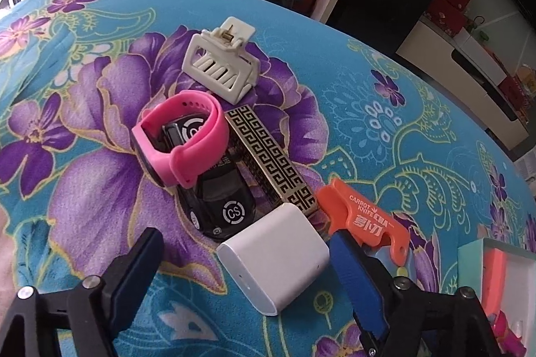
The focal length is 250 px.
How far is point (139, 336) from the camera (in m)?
0.093
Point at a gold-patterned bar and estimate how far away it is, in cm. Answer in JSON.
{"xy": [251, 140], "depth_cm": 15.1}
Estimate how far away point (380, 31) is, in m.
0.947
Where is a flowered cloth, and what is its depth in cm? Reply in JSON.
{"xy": [29, 186], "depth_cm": 11.0}
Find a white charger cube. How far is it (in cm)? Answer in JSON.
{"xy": [275, 259], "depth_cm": 10.8}
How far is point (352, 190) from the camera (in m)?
0.139
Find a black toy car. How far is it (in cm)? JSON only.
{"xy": [219, 205], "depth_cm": 12.2}
